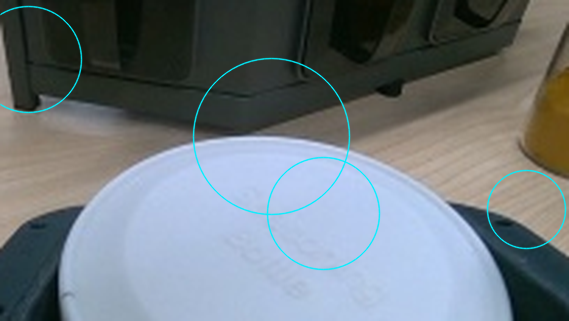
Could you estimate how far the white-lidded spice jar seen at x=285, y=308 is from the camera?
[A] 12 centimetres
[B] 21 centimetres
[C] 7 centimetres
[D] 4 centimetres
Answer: [C]
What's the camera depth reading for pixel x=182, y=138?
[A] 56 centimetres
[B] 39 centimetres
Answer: [B]
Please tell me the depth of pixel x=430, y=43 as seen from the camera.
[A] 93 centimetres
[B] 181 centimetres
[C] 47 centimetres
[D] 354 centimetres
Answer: [C]
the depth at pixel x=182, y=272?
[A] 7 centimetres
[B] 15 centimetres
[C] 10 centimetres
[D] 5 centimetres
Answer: [A]
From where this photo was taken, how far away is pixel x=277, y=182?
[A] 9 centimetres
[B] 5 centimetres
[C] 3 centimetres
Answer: [A]
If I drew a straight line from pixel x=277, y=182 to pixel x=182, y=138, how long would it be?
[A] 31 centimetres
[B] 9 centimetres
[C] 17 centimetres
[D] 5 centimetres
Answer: [A]
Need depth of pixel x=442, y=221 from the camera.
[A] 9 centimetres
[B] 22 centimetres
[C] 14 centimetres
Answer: [A]
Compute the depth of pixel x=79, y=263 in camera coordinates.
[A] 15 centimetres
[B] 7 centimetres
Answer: [B]
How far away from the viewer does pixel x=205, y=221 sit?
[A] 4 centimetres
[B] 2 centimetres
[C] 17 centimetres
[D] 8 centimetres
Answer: [D]
